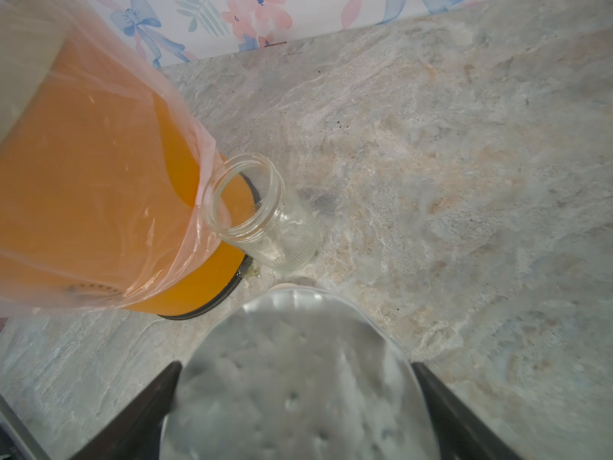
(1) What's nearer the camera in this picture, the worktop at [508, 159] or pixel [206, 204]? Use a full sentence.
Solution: Out of the worktop at [508, 159] and pixel [206, 204], closest to the camera is pixel [206, 204].
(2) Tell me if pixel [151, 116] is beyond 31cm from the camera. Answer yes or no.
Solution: No.
